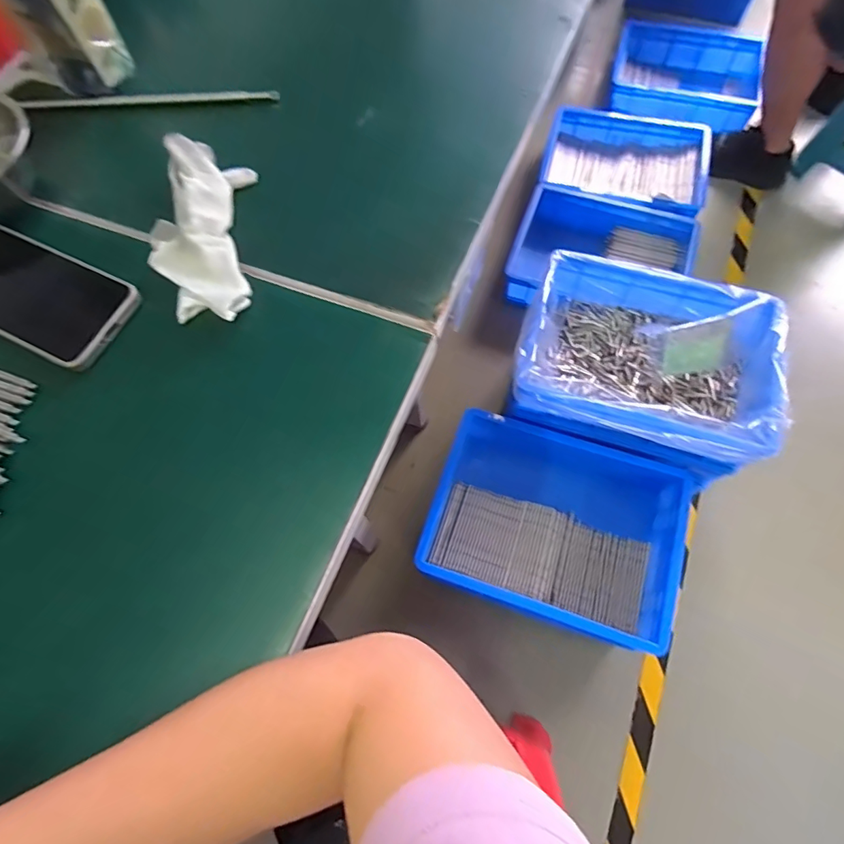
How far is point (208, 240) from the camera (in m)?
0.370
